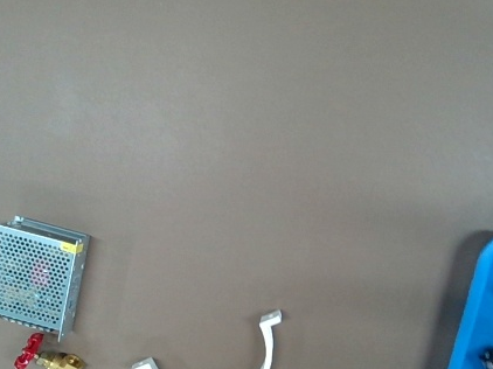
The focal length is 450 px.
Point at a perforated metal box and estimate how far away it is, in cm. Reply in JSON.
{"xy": [39, 257], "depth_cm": 52.8}
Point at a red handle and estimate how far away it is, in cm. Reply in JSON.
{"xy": [30, 350], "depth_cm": 54.5}
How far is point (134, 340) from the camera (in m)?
0.58
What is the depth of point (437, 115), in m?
0.50
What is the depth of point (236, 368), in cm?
57.3
